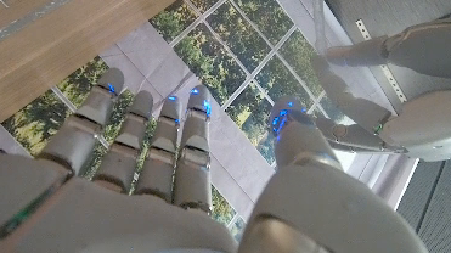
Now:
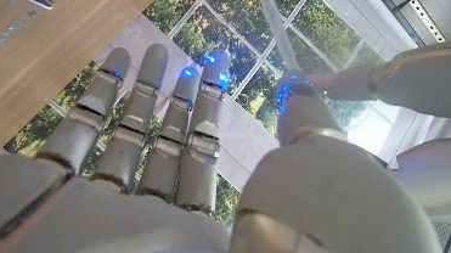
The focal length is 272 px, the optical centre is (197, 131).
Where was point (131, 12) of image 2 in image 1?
[139, 18]
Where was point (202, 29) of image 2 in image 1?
[200, 44]
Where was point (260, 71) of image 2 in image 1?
[248, 88]
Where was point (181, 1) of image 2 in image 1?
[184, 17]
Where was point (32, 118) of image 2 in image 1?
[33, 99]
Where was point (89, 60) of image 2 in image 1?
[95, 54]
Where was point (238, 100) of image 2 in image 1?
[227, 111]
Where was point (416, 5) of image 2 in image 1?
hidden
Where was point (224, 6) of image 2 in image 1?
[221, 27]
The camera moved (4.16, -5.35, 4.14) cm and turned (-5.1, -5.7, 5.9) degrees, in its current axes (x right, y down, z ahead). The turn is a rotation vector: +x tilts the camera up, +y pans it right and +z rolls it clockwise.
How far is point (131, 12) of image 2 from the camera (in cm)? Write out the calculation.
In image 1: (139, 18)
Lens distortion: small, but non-square pixels can throw off triangulation
Estimated depth ≈ 55.7 cm
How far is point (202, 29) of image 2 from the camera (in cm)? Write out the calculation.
In image 1: (200, 44)
Lens distortion: small, but non-square pixels can throw off triangulation
Estimated depth ≈ 64.2 cm
